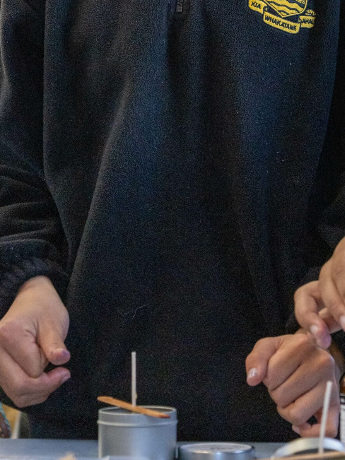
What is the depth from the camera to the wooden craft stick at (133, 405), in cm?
182.6
